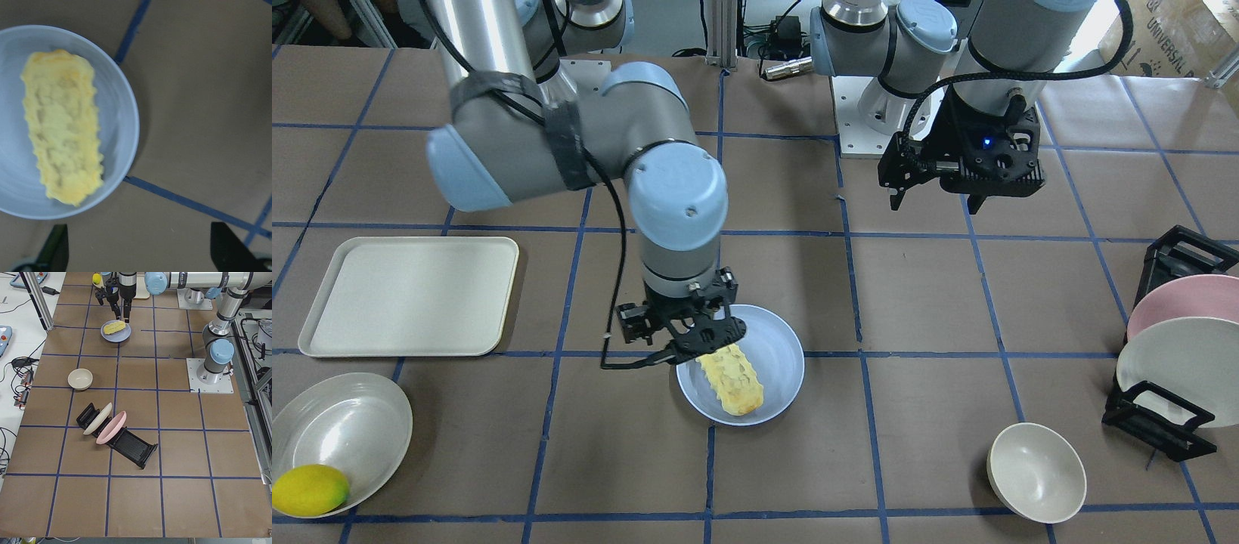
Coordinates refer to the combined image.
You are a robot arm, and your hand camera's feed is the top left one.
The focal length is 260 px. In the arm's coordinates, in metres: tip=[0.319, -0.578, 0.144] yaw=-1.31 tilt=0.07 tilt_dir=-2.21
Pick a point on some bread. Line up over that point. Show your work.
Bread: pixel (63, 153)
Spot straight below the gripper: (125, 172)
Gap right in the image ≈ -0.059 m
Gap up in the image ≈ 0.027 m
Image right, in the arm's axes = (cos(yaw), sin(yaw)) = (cos(-1.31), sin(-1.31)) = (0.258, -0.966)
Image up, in the arm's axes = (-sin(yaw), cos(yaw)) = (0.966, 0.258)
Move = gap right × image right + gap up × image up = -0.059 × (0.258, -0.966) + 0.027 × (0.966, 0.258) = (0.011, 0.064) m
Target = tip + move = (0.319, -0.578) + (0.011, 0.064) = (0.330, -0.514) m
Distance to move = √(0.011² + 0.064²) = 0.065 m
Lined up already (within 0.02 m)? 0.065 ≥ 0.02, so no
